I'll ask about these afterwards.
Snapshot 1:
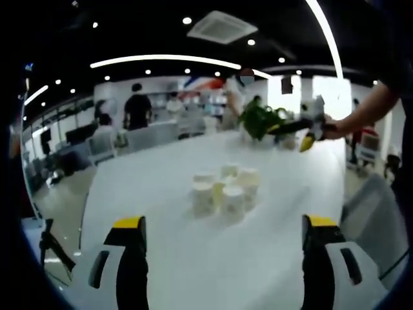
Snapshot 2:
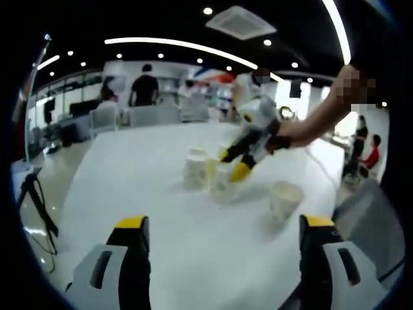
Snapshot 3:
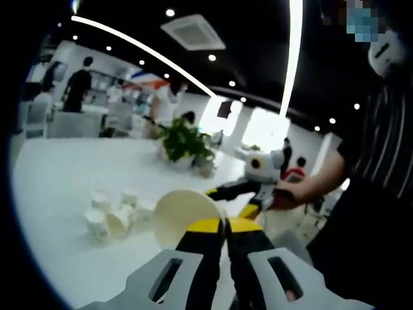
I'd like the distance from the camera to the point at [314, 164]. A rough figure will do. 4366 mm
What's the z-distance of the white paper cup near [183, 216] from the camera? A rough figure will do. 118 mm
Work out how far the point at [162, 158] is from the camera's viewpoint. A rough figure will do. 888 mm
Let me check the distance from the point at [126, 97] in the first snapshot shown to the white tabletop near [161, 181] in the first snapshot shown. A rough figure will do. 4743 mm
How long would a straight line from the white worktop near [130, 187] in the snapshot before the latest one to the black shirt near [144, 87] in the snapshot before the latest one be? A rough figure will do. 2321 mm
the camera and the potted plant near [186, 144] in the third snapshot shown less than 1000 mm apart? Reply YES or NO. YES
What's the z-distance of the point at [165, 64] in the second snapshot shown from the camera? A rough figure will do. 3744 mm
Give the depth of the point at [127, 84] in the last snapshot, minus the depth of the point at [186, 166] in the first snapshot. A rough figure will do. 2779 mm
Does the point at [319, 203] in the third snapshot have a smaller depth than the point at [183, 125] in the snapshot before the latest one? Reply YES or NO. NO
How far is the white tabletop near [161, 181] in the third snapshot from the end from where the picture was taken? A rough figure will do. 524 mm
